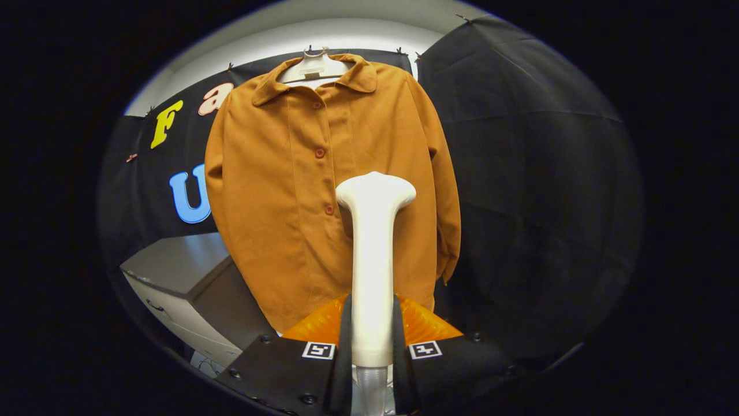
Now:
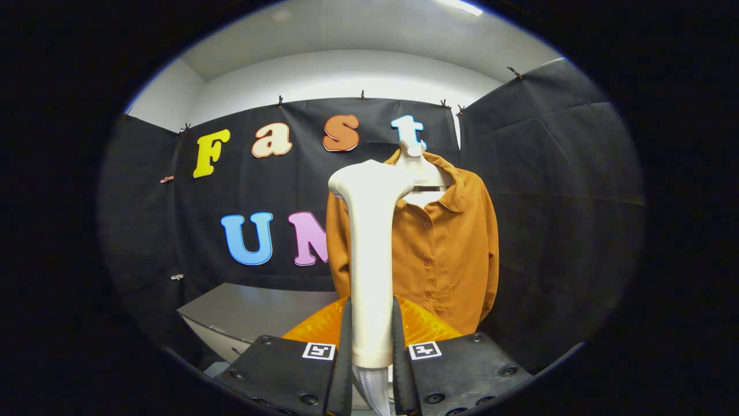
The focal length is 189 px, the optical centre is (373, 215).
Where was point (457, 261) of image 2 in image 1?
[370, 155]
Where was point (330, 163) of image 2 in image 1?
hidden
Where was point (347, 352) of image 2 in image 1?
on the gripper
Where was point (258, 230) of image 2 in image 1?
[199, 183]
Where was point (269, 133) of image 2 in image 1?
[215, 93]
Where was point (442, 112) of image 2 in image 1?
[397, 58]
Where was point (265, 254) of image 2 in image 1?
[205, 208]
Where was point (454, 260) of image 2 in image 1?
[363, 153]
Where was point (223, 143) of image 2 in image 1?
[176, 112]
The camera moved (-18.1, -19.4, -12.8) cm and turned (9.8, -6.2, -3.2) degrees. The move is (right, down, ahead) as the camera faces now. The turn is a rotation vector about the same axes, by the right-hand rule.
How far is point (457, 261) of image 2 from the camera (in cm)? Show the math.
Same point in image 1: (370, 155)
Lens distortion: too large to triangulate
Estimated depth ~ 43.5 cm
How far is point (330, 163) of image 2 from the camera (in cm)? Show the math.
Same point in image 1: hidden, so can't triangulate
Estimated depth ~ 97.0 cm
